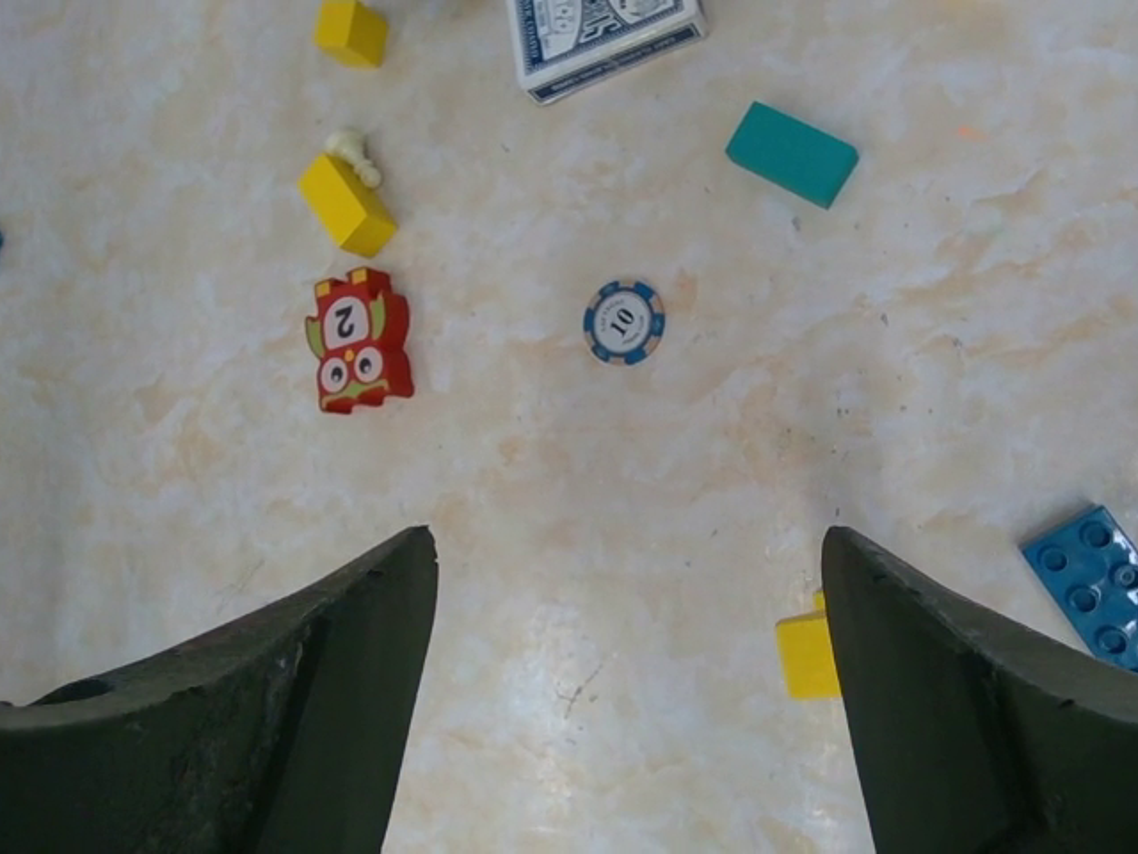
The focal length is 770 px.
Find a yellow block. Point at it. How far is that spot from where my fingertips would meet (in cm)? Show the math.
Where the fingertips would meet: pixel (629, 538), depth ~ 14.9 cm
Yellow block: pixel (806, 653), depth ~ 24.4 cm
Ahead = object depth - fingertip depth = 24.4 - 14.9 = 9.5 cm
Right of the fingertips ~ 5.4 cm
Down from the fingertips ~ 5.0 cm
Total distance = sqrt(ahead**2 + right**2 + down**2) = sqrt(9.5**2 + 5.4**2 + 5.0**2) = 12.0 cm
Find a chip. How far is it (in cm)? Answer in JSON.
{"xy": [621, 321], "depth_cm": 35.6}
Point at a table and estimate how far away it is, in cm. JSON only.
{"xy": [962, 356], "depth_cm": 30.1}
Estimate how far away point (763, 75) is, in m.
0.337
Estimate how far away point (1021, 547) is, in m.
0.289
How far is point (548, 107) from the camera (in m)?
0.379
